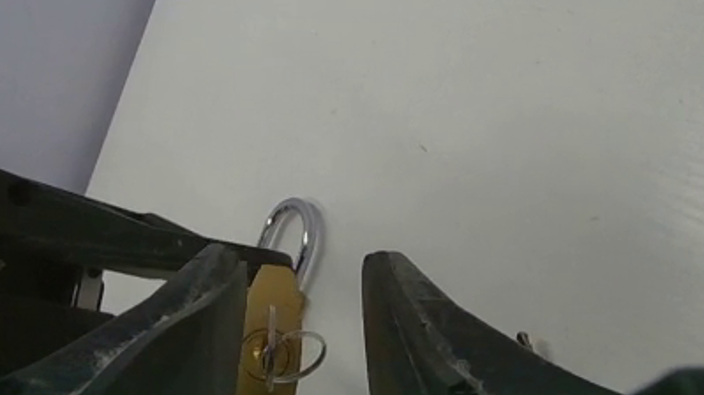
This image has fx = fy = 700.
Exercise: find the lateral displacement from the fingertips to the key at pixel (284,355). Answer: 0.5 cm left
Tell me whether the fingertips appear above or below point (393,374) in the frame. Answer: above
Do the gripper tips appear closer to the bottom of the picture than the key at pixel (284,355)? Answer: no
